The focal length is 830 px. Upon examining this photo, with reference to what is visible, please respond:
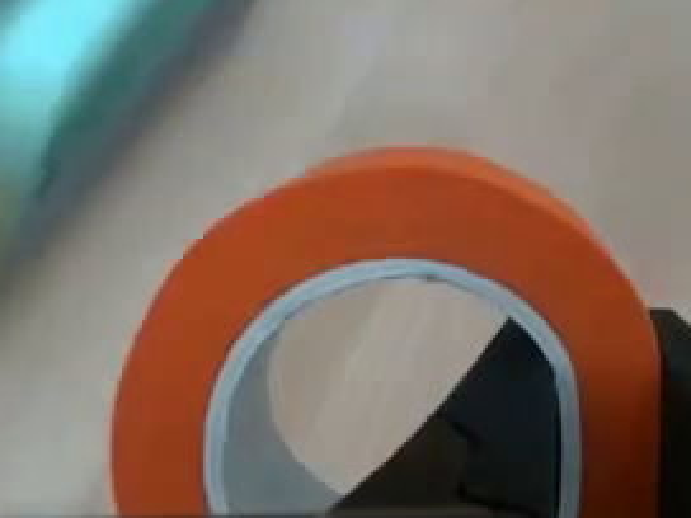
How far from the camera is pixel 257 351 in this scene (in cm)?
9.5

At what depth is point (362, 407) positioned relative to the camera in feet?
0.940

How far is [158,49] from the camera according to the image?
0.273 meters

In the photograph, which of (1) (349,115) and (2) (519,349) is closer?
(2) (519,349)

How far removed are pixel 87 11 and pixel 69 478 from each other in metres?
0.137

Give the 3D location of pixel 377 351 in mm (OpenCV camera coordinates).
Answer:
(12, 32, 291)

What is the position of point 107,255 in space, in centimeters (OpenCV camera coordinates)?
(-7.4, -0.2, 28.6)

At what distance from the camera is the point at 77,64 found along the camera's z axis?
0.789 feet

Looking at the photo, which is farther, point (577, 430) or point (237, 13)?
point (237, 13)

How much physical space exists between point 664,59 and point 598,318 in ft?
0.942

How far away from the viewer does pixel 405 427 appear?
287mm

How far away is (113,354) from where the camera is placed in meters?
0.280

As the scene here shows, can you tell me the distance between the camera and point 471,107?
31.5 centimetres

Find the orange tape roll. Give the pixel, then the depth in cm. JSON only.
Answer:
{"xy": [387, 341], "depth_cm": 29.2}

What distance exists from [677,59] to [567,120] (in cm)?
6.4

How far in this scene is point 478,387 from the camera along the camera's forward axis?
0.082m

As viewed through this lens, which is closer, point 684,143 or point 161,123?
point 161,123

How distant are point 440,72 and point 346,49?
37 mm
